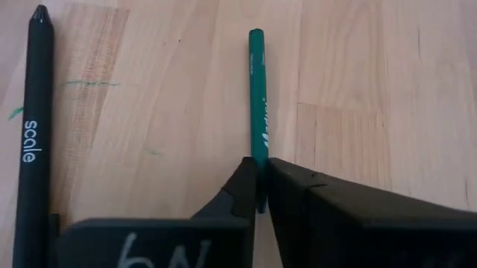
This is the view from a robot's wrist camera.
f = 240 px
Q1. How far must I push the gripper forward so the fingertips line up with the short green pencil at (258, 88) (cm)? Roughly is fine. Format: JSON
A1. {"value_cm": 2}

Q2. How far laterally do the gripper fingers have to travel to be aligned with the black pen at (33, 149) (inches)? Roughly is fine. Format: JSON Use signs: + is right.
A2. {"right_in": -4}

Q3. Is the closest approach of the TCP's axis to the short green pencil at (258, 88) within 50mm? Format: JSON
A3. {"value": true}

